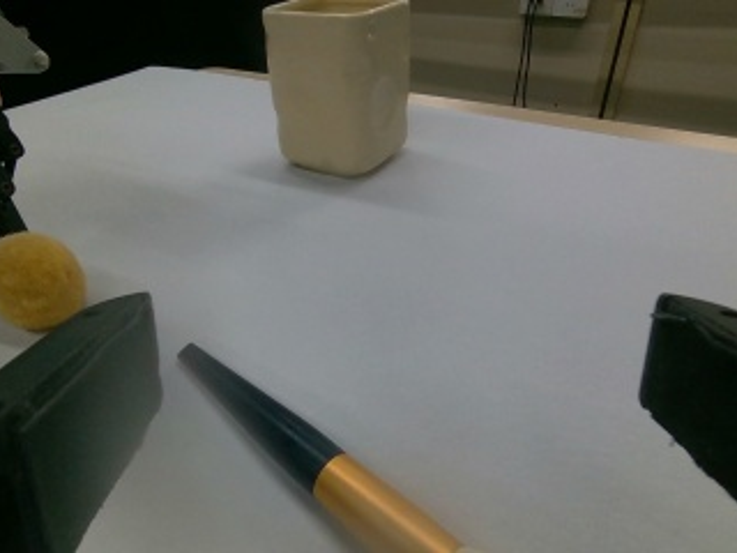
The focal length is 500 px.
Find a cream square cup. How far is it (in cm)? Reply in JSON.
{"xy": [335, 40], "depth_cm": 30.3}
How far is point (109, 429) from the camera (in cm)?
7.2
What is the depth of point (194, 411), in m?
0.20
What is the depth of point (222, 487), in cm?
16.9
